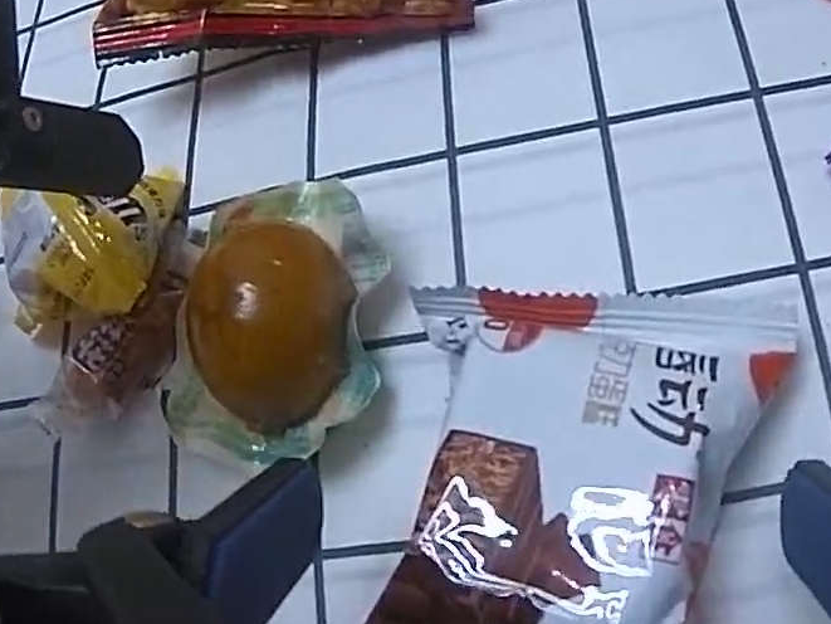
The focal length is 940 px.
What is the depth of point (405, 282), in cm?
21.8
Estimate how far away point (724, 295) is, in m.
0.20
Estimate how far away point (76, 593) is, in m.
0.08
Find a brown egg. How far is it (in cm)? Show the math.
Location: (272, 293)
Opposite edges: (213, 396), (326, 244)
Size in the image = √((326 - 213)² + (396 - 244)²) = 189 px
Actual size ≈ 4.2 cm
Depth = focal length · actual size / size in the image = 940 · 4.2 / 189 = 20.9 cm
